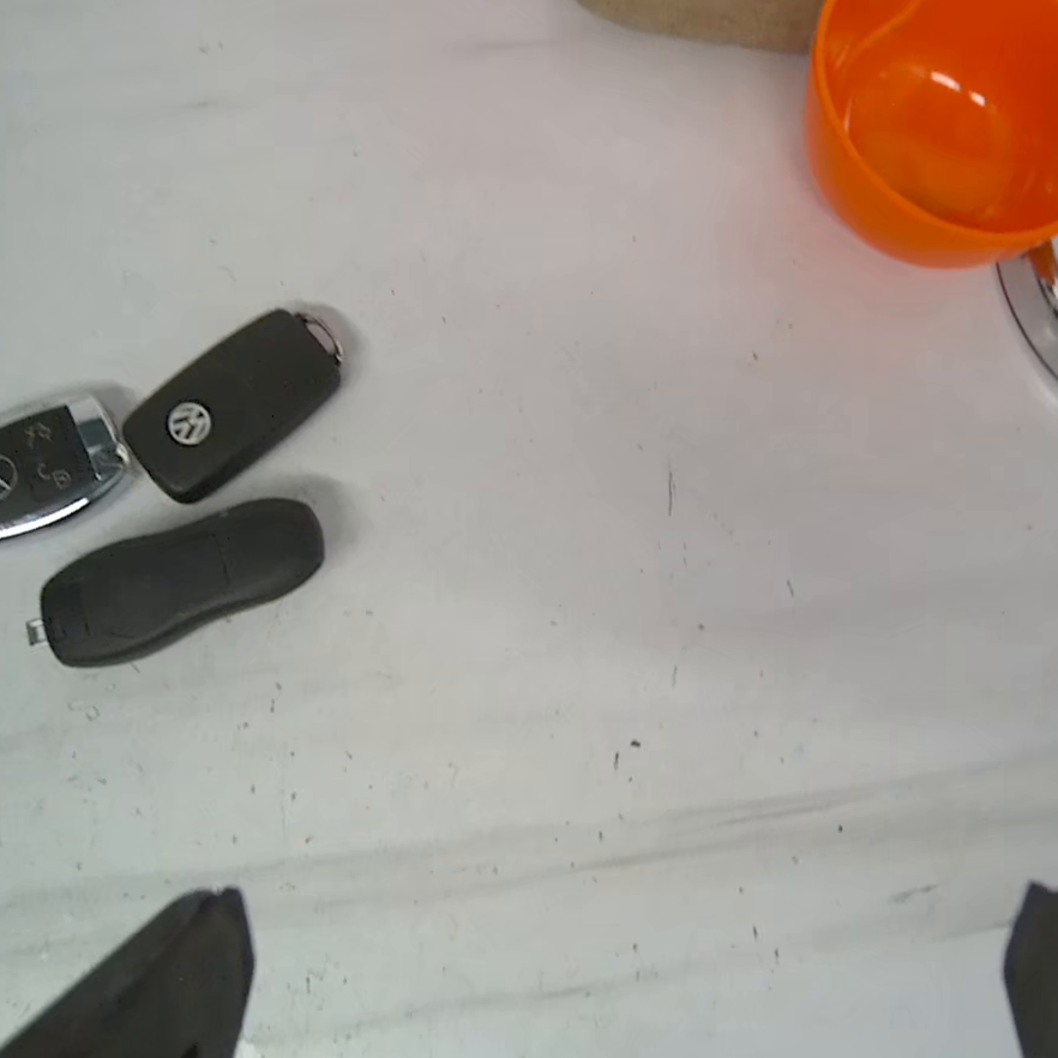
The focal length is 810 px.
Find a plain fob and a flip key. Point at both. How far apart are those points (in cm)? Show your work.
Plain fob: pixel (182, 577), depth ~ 26.8 cm
Flip key: pixel (234, 412), depth ~ 28.7 cm
Difference across the image ~ 5.3 cm
Depth difference = 28.7 - 26.8 = 1.9 cm
Total distance = sqrt(difference across the image**2 + depth difference**2) = sqrt(5.3**2 + 1.9**2) = 5.6 cm
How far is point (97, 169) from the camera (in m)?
0.318
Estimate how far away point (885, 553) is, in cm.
31.9
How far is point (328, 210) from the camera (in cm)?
32.5
